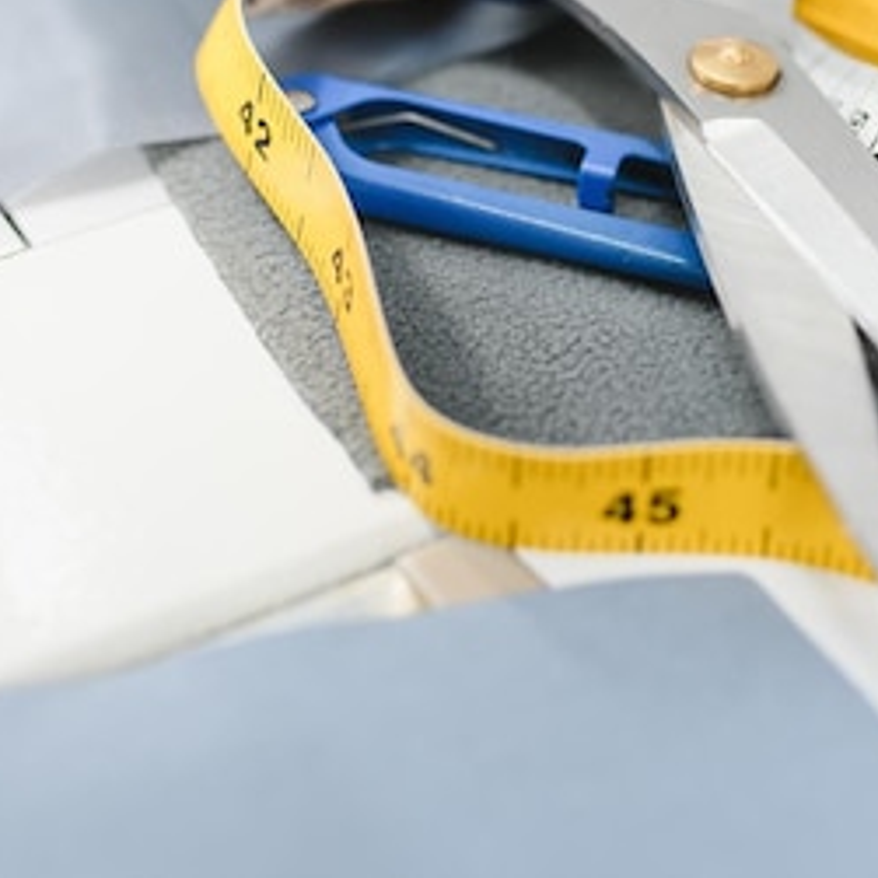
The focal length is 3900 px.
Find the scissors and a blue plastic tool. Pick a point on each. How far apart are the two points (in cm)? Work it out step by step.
Scissors: pixel (690, 50), depth ≈ 44.4 cm
Blue plastic tool: pixel (501, 148), depth ≈ 44.6 cm
Offset across the image ≈ 2.4 cm
Depth offset = 44.6 - 44.4 = 0.2 cm
Distance = √(offset across the image² + depth offset²) = √(2.4² + 0.2²) = 2.4 cm
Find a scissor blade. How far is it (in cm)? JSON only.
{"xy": [841, 229], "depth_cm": 41.7}
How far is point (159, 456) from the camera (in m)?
0.409
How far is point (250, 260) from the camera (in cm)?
43.4
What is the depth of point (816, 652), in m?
0.395
